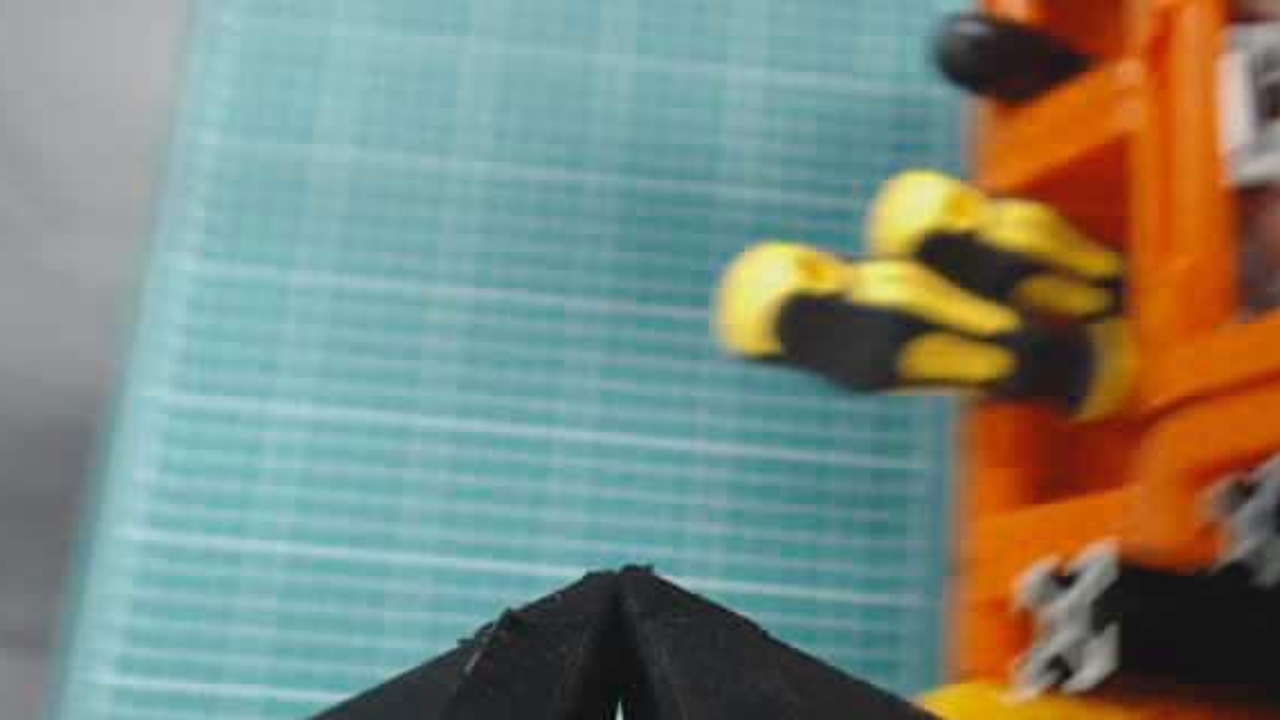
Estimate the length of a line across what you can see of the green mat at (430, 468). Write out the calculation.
Physical span ≈ 28.5 cm
Opposite edges: (101, 460), (947, 483)
Span in pixels = √((947 − 101)² + (483 − 460)²) = 846 px
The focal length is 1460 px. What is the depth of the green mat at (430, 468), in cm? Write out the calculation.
Distance from the camera = focal length × physical span / span in pixels = 1460 × 28.5 / 846 = 49.2 cm
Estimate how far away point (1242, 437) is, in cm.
23.6
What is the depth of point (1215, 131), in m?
0.26
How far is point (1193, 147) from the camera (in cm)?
26.4
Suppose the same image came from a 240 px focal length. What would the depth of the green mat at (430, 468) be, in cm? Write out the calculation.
Distance from the camera = focal length × physical span / span in pixels = 240 × 28.5 / 846 = 8.1 cm
